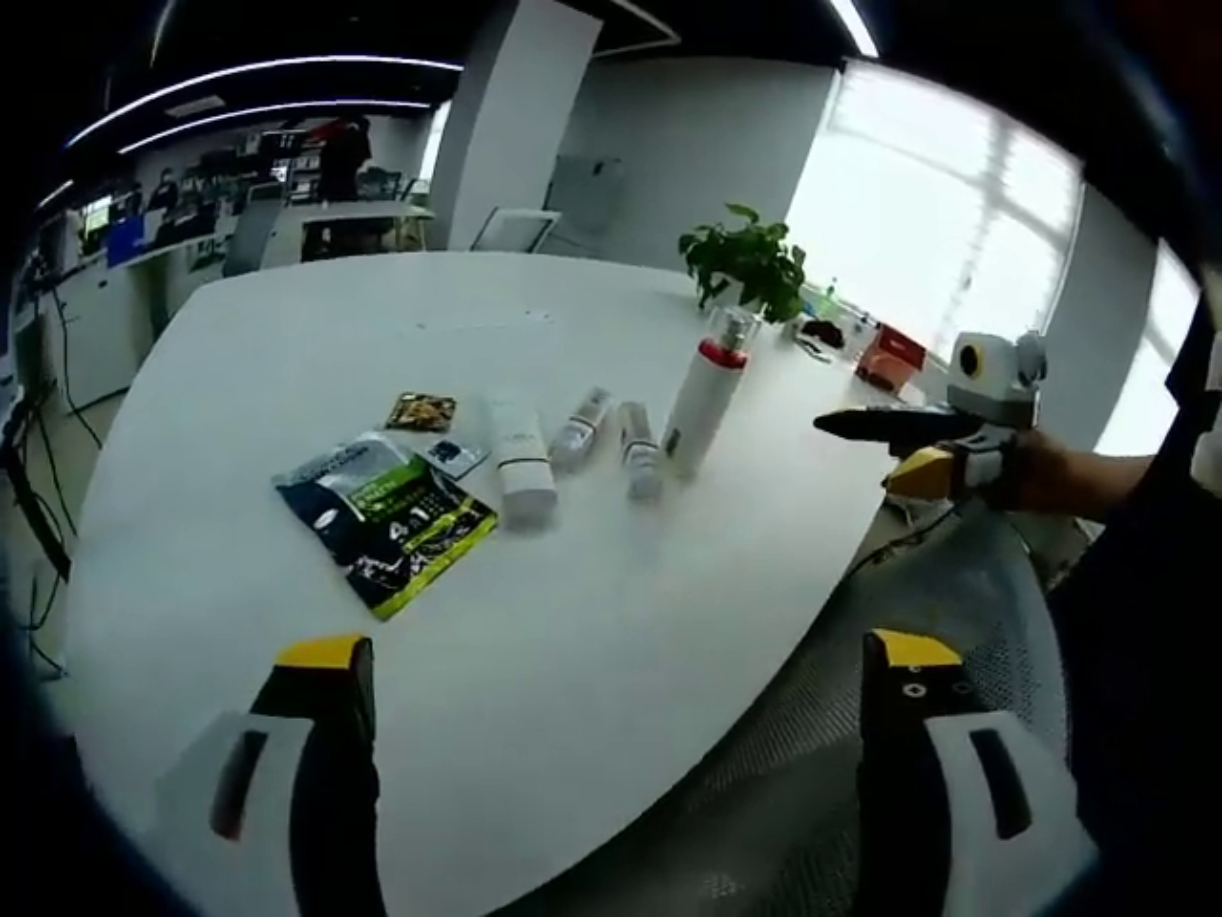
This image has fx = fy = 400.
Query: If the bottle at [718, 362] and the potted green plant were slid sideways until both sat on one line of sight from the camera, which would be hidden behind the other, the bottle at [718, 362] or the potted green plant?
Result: the potted green plant
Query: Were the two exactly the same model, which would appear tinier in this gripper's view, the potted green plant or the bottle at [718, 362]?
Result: the potted green plant
